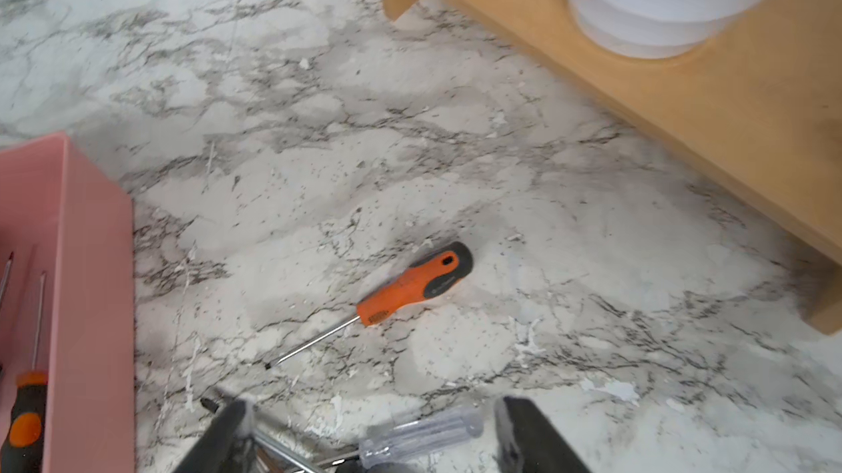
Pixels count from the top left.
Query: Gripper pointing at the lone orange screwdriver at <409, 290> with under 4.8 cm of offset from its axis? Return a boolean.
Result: False
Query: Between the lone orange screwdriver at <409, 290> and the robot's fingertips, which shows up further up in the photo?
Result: The lone orange screwdriver at <409, 290>.
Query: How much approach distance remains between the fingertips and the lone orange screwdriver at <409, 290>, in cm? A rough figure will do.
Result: About 17 cm.
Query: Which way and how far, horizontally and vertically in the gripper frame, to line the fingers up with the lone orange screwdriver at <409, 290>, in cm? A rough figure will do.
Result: Right 3 cm, down 10 cm.
